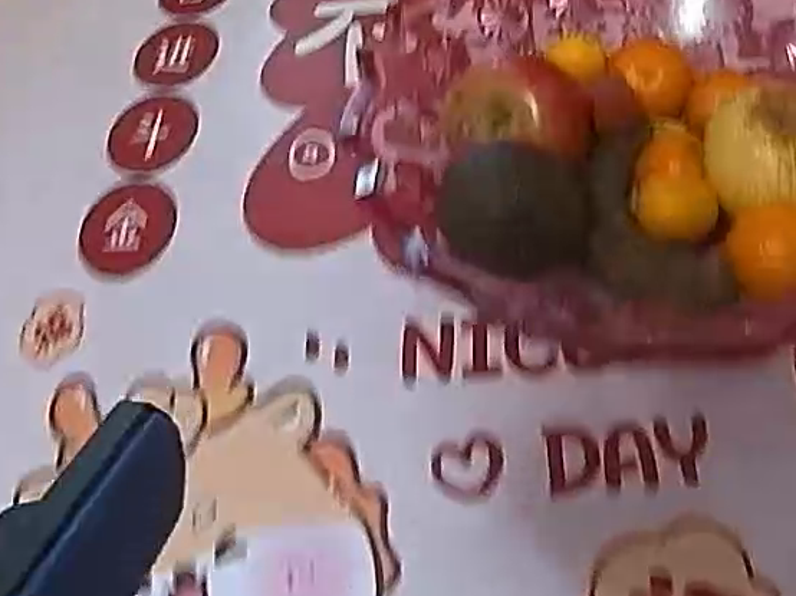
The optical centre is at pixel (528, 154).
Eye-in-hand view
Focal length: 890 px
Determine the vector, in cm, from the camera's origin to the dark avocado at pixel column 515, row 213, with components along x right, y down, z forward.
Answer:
(-0.5, 1.7, 33.1)
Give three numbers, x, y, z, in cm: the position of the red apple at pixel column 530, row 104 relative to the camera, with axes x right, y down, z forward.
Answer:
(0.1, -2.7, 37.9)
